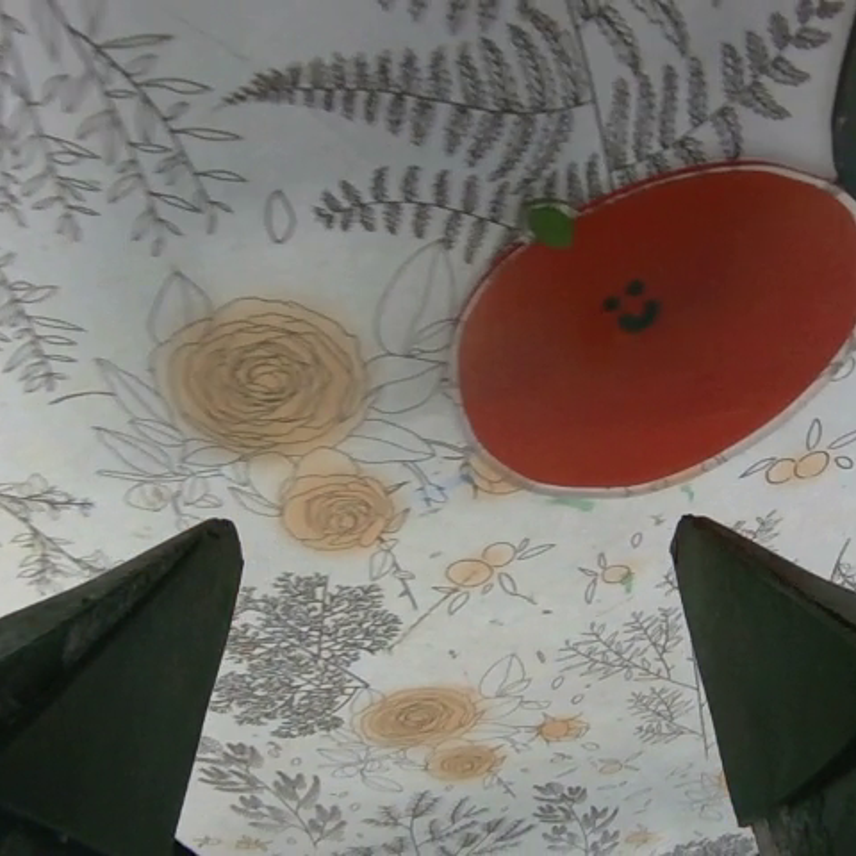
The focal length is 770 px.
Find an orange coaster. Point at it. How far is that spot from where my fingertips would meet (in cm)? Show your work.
Where the fingertips would meet: pixel (456, 532), depth ~ 14.9 cm
Orange coaster: pixel (650, 337), depth ~ 15.9 cm
Ahead = object depth - fingertip depth = 15.9 - 14.9 = 1.0 cm
Right of the fingertips ~ 4.0 cm
Down from the fingertips ~ -3.9 cm
Distance = sqrt(ahead**2 + right**2 + down**2) = sqrt(1.0**2 + 4.0**2 + (-3.9)**2) = 5.7 cm
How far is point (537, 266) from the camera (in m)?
0.143
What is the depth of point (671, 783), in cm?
32.6
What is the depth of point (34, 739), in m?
0.078
